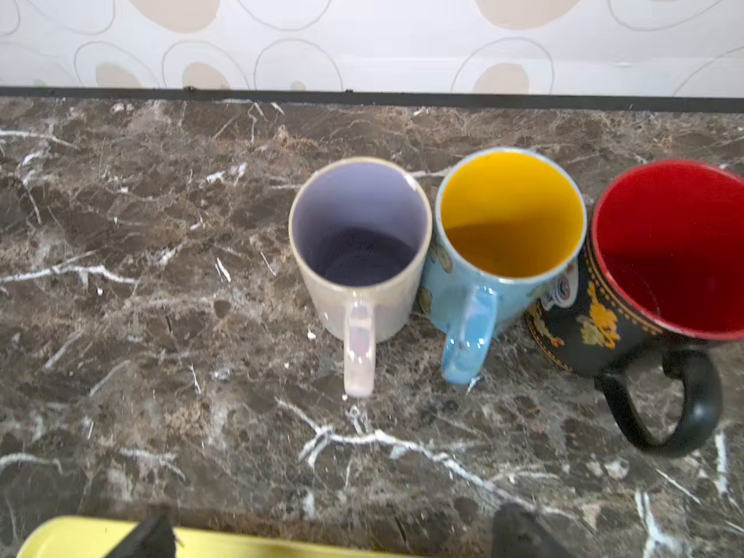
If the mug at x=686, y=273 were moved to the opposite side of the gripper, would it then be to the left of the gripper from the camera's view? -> yes
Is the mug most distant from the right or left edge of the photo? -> left
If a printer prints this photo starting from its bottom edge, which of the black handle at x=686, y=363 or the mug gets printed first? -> the black handle
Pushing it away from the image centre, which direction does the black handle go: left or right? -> right
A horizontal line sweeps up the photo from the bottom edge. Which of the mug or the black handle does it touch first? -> the black handle
